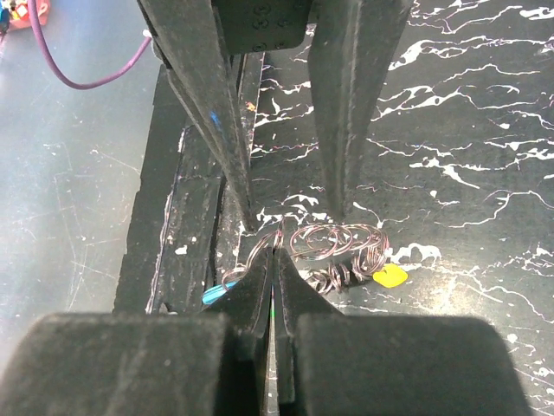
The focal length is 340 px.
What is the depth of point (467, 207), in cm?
31.0
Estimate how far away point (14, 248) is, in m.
0.49
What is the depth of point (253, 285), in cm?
9.9
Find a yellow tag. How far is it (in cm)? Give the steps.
Pixel: (391, 276)
Opposite edges: (380, 283), (401, 268)
Size in the image = √((401 - 380)² + (283 - 268)²) = 26 px
Physical size ≈ 2.4 cm
Depth = focal length · physical size / size in the image = 340 · 2.4 / 26 = 31.4 cm
